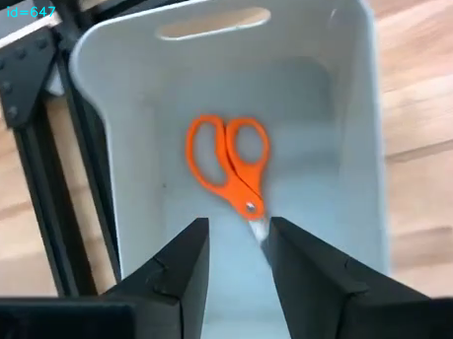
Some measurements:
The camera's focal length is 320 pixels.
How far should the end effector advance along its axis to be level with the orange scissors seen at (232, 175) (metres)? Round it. 0.11
